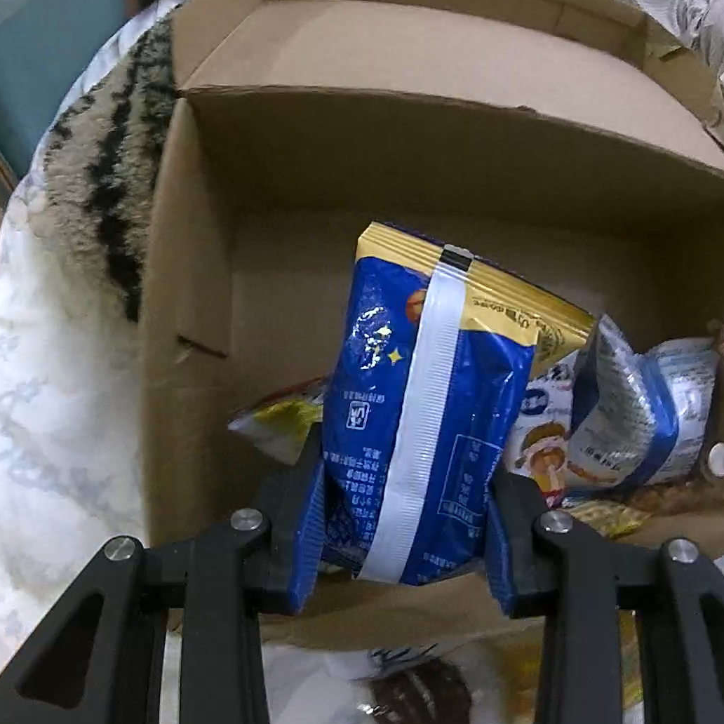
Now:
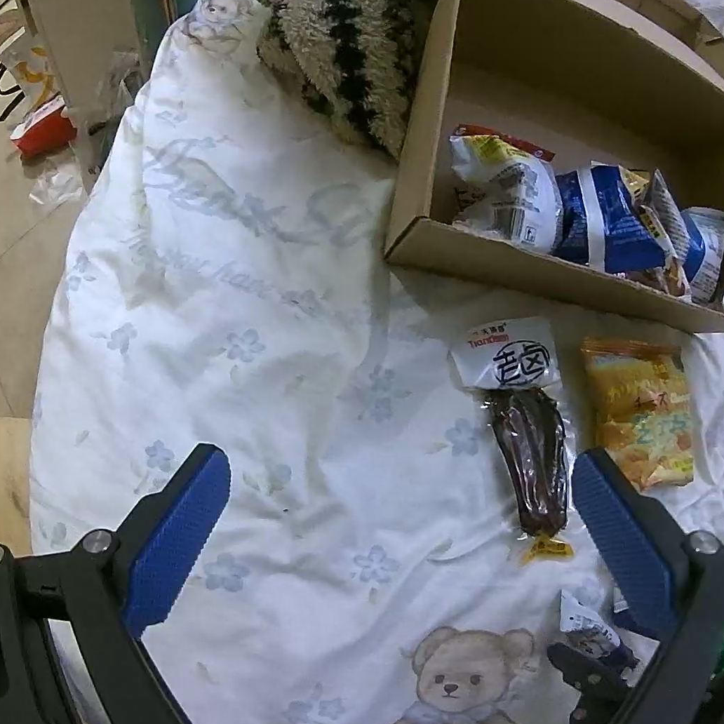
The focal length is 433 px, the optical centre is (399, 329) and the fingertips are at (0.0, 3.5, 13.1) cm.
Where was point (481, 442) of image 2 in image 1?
out of view
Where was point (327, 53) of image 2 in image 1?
[99, 267]
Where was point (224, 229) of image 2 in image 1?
[59, 513]
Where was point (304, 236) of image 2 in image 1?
[134, 514]
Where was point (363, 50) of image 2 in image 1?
[133, 256]
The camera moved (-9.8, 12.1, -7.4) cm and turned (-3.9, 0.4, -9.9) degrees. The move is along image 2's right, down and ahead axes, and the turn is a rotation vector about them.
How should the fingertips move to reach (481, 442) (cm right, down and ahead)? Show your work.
Same point in image 1: out of view, so can't triangulate
Depth: about 23.6 cm
Right of the camera: about 4.7 cm
Down from the camera: about 6.4 cm
From the fingertips = (right, down, depth) - fingertips = (4.7, 6.4, 23.6) - (0.0, 3.5, 13.1) = (4.7, 2.9, 10.5) cm
Between the fingers? no
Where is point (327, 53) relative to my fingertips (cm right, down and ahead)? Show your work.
Same point in image 1: (99, 267)
Lens distortion: too large to triangulate
Depth: about 25.5 cm
Right of the camera: about -5.0 cm
Down from the camera: about -19.3 cm
From the fingertips = (right, down, depth) - fingertips = (-5.0, -19.3, 25.5) - (0.0, 3.5, 13.1) = (-5.0, -22.8, 12.4) cm
Between the fingers? no
